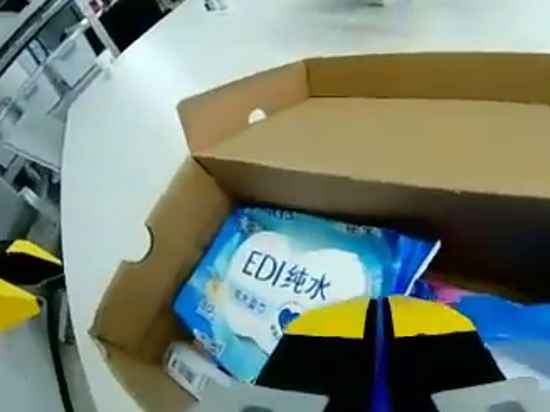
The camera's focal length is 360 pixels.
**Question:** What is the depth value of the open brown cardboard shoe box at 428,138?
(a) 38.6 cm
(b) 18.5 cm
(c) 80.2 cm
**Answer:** b

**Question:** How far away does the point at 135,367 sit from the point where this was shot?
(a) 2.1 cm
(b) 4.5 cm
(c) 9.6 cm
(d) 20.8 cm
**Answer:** d

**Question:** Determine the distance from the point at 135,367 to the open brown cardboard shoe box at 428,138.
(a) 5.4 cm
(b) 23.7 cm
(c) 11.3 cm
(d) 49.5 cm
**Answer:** b

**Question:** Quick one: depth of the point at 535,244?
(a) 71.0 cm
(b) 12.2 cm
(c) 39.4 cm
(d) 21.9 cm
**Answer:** b

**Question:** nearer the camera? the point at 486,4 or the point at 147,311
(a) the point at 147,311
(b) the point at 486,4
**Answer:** a

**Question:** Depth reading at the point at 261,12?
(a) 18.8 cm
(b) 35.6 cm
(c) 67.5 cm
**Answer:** c

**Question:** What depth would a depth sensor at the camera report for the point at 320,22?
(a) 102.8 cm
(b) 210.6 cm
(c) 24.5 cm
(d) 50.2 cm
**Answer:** d

